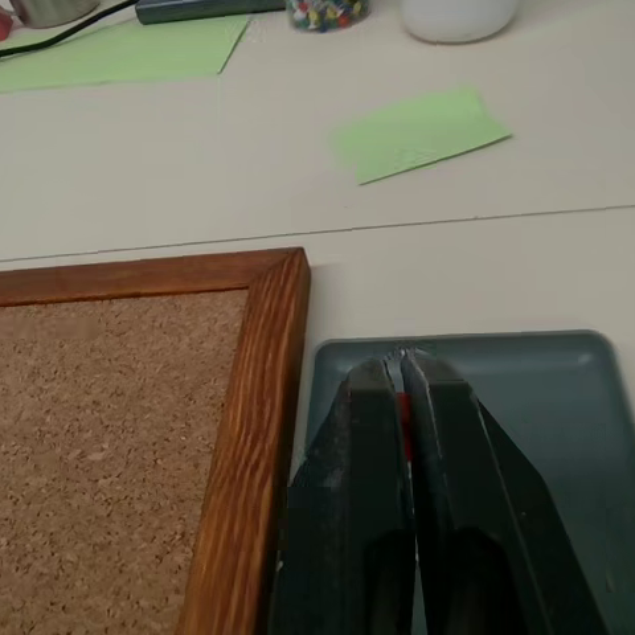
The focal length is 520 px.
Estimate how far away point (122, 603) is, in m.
0.127
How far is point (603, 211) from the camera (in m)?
0.214
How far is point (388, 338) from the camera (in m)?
0.179
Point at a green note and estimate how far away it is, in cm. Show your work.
Position in the image: (421, 131)
Edges: (339, 157), (485, 110)
Size in the image = sqrt((485 - 339)**2 + (157 - 110)**2) = 153 px
True size ~ 8.2 cm
Depth = focal length * true size / size in the image = 520 * 8.2 / 153 = 27.9 cm
